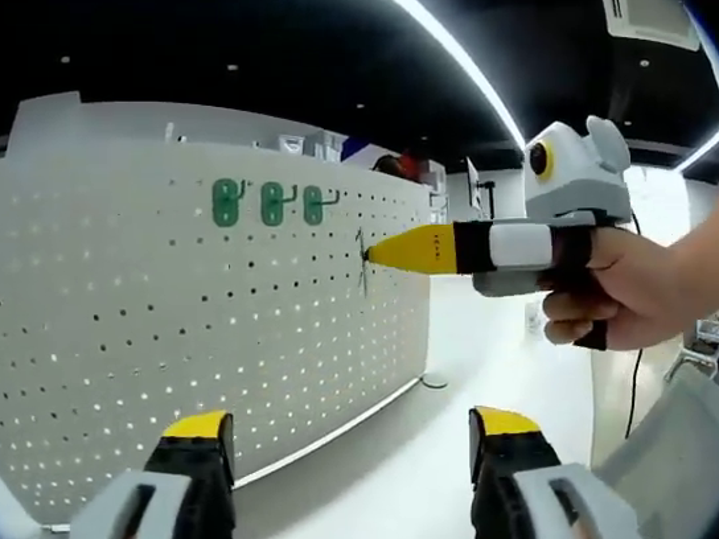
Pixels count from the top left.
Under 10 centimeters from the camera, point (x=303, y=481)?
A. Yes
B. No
B

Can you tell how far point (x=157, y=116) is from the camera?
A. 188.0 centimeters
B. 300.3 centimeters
A

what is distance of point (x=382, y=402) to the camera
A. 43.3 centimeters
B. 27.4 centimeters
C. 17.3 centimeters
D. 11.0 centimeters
A

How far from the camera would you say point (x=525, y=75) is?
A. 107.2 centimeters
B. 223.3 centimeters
B

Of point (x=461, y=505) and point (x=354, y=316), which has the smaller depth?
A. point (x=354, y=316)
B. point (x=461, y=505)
B

